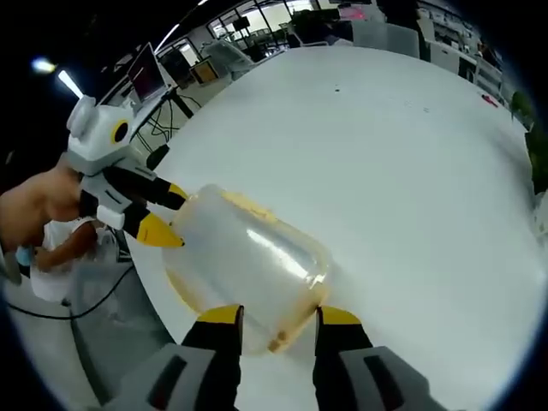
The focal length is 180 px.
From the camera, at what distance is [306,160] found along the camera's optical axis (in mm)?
261

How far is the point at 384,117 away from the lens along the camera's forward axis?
0.246m

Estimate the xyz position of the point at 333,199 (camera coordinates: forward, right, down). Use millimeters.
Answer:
(218, 74, -21)

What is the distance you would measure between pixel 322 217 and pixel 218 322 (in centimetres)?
16.9

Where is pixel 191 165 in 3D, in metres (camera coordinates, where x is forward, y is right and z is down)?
(0.377, -0.195, -0.120)

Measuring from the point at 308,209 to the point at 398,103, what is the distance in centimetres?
31.0

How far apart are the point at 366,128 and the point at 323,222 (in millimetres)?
186

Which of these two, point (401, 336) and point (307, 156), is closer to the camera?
point (401, 336)

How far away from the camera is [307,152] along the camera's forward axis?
266 mm

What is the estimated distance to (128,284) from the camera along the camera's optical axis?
27.4cm

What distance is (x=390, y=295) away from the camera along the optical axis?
0.148 metres

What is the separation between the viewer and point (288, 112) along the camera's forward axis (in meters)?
0.336

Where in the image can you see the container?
(248,265)

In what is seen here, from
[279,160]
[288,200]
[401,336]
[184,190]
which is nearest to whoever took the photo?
[401,336]

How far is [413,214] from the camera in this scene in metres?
0.171

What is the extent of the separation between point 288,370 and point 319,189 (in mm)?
228

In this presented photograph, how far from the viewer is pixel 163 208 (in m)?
0.349

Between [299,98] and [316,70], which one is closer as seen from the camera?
[299,98]
